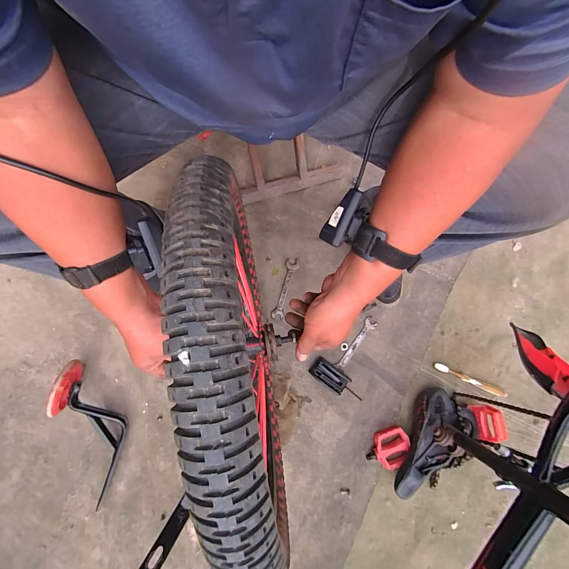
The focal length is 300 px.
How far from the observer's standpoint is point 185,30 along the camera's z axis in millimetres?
180

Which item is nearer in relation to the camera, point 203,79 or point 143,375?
point 203,79

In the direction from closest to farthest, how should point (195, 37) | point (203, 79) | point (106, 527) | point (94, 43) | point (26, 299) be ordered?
point (195, 37) < point (203, 79) < point (94, 43) < point (106, 527) < point (26, 299)

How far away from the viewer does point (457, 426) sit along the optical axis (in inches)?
23.97

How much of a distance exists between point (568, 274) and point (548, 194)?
2.000 feet

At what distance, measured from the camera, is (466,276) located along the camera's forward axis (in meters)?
0.724

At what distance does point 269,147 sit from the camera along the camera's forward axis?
0.765 meters

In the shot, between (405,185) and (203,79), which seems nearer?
(203,79)

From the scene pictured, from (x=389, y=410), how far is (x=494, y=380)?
0.248 m

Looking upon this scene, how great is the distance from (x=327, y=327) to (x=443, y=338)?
0.458 m

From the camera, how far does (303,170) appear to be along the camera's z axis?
0.717m

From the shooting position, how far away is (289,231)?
2.400ft

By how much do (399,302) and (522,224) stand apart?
16.32 inches

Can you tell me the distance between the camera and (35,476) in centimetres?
61.8

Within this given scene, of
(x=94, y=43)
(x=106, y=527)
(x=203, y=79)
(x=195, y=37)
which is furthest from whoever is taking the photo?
(x=106, y=527)

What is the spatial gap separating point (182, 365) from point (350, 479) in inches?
23.54

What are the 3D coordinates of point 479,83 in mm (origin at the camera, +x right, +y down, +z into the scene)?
(132, -136, 201)

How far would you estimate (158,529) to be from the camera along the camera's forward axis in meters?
0.600

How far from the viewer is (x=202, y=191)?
0.238 meters

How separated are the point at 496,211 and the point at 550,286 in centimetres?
57.5

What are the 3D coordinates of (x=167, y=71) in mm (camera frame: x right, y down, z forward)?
(-78, -140, 196)

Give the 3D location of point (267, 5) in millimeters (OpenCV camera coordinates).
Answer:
(-9, -156, 166)

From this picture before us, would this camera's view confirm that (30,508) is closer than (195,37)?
No
